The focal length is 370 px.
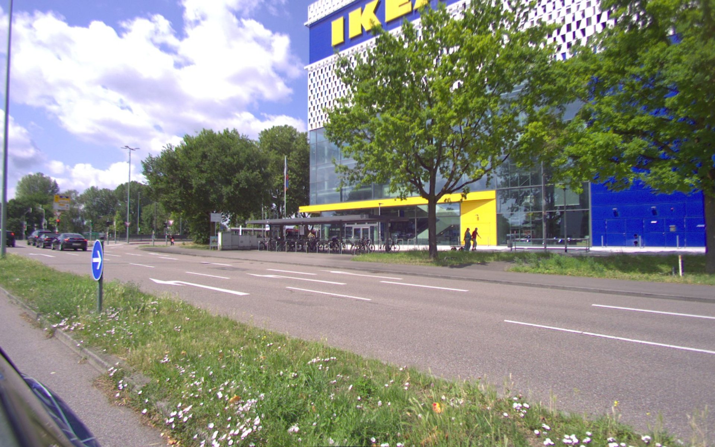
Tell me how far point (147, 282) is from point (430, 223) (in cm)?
1474

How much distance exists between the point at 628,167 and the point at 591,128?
7.08 ft

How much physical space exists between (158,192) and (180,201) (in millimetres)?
2908

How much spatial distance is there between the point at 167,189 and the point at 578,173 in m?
32.4

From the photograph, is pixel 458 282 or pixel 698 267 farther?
pixel 698 267

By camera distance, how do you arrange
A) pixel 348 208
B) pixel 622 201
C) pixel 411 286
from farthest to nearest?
1. pixel 348 208
2. pixel 622 201
3. pixel 411 286

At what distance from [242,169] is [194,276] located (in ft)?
74.7

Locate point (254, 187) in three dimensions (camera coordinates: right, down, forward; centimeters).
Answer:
(-911, -316, 3488)

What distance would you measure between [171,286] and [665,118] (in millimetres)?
18587

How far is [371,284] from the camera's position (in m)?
12.0

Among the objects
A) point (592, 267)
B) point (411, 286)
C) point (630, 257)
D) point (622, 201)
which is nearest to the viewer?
point (411, 286)

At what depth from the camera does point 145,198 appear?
114ft

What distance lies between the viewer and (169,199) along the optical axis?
33.7 m

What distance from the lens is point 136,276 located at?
12.6 metres

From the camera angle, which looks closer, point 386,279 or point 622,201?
point 386,279

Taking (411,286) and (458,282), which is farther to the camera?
(458,282)

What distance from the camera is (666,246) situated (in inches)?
1052

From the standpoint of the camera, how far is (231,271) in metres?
16.0

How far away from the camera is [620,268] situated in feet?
52.2

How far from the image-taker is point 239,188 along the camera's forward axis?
109 ft

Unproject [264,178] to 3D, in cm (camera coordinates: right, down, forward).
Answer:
(-837, -407, 3550)

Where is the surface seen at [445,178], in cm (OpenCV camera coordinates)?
(607, -275, 2406)

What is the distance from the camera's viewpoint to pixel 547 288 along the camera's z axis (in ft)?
40.0
